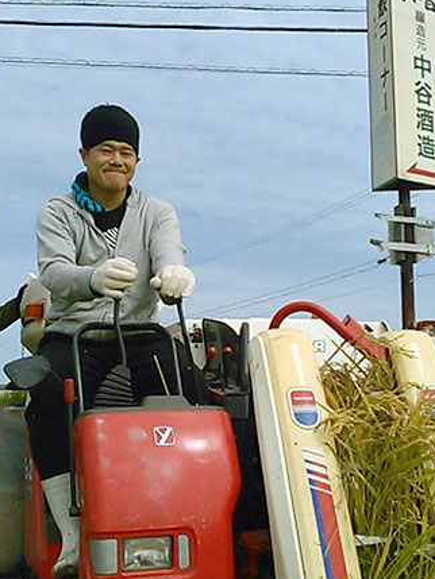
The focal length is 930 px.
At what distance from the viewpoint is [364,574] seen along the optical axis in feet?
7.72

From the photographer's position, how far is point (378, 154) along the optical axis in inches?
316

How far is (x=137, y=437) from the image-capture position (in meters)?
2.39

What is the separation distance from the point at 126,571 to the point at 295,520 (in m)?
0.44

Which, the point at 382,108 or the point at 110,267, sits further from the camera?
the point at 382,108

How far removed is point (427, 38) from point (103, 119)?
5.57 metres

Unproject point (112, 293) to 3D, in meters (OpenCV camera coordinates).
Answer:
(-0.32, 0.01, 2.84)

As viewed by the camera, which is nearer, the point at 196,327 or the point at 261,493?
the point at 261,493

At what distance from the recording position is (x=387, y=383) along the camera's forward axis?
256cm

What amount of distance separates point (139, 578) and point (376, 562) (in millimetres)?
595

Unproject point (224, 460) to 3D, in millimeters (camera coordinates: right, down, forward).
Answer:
(19, 449, 2430)

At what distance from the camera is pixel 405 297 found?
788 centimetres

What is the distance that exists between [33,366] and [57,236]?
2.23 ft

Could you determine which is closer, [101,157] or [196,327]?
[101,157]

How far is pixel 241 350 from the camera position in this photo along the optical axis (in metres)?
3.71

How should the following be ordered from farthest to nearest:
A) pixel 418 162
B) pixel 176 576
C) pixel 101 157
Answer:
pixel 418 162
pixel 101 157
pixel 176 576

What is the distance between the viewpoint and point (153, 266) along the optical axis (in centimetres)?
327

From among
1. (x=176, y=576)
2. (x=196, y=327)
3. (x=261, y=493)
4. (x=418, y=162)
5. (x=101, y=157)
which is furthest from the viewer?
(x=418, y=162)

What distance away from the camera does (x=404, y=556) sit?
7.56 ft

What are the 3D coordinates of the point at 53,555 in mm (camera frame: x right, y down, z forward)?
(-532, 862, 2991)

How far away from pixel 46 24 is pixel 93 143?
9038 millimetres

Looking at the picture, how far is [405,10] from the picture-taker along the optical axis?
319 inches

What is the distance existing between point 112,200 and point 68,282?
0.52 m
